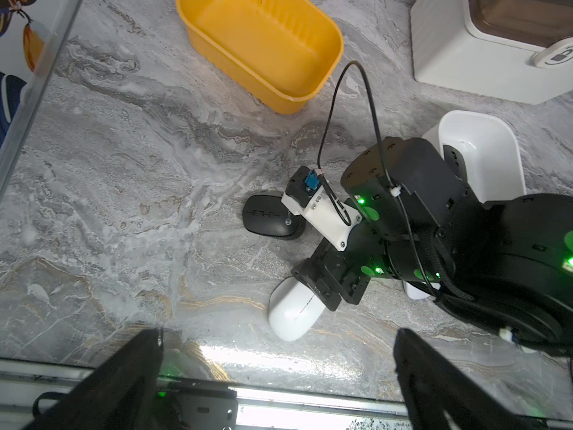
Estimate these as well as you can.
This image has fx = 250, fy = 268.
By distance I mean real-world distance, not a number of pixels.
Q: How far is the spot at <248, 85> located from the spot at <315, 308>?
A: 335 millimeters.
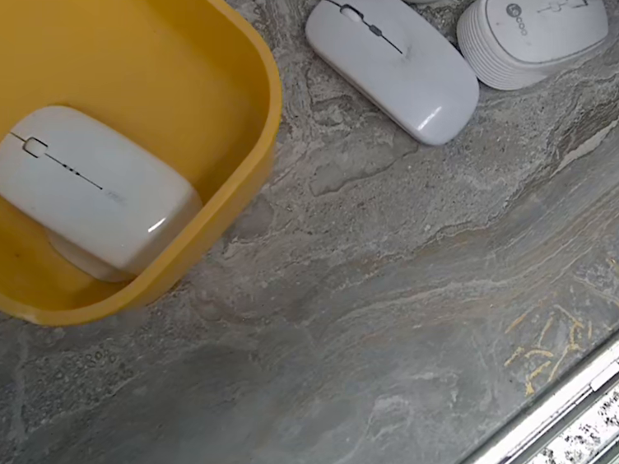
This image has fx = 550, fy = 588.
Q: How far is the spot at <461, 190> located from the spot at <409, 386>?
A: 113 millimeters.
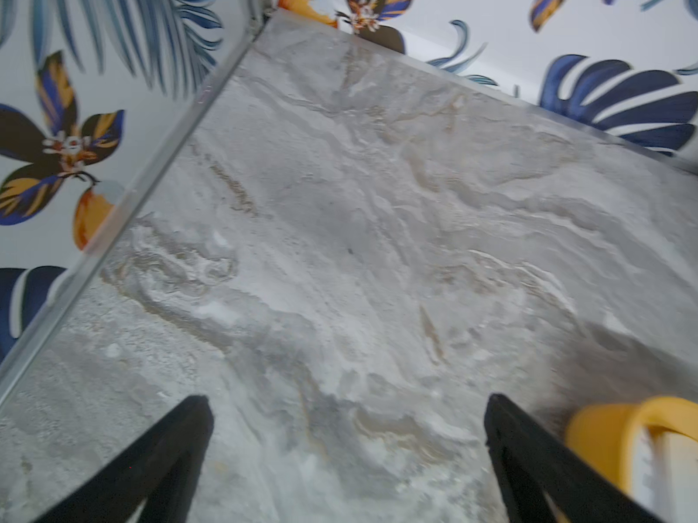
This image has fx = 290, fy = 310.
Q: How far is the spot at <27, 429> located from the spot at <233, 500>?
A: 157 millimeters.
